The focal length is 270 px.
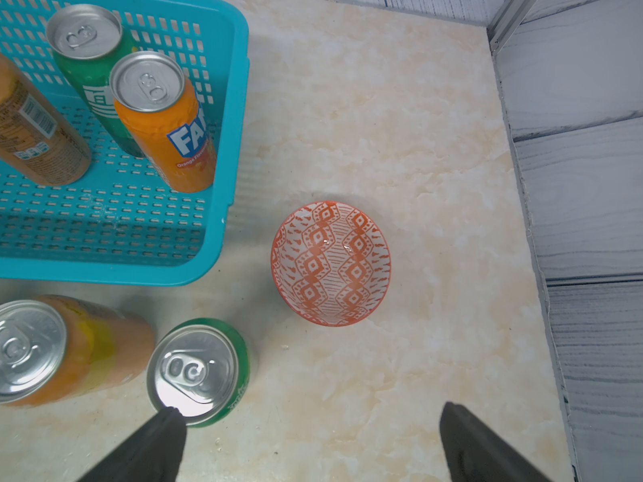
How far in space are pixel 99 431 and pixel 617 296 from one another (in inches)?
22.05

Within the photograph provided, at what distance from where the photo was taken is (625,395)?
30.1cm

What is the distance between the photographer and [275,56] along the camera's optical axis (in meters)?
0.392

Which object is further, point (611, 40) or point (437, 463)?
point (611, 40)

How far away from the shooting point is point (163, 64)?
216mm

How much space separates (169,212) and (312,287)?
0.178m

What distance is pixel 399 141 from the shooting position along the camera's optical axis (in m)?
0.380

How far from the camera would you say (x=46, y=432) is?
22.4cm

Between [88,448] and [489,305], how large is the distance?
0.435 meters

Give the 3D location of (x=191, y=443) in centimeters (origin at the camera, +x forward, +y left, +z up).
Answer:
(23.8, 12.1, -17.6)

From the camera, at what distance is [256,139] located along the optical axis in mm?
347

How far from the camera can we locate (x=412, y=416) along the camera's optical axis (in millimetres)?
274

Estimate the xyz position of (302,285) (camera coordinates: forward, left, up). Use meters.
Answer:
(0.283, 0.021, -0.045)

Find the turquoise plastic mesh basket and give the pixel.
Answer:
[235, 137]

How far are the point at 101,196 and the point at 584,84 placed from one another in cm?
61.1

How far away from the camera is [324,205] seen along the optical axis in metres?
0.274

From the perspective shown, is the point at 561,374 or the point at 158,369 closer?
the point at 158,369
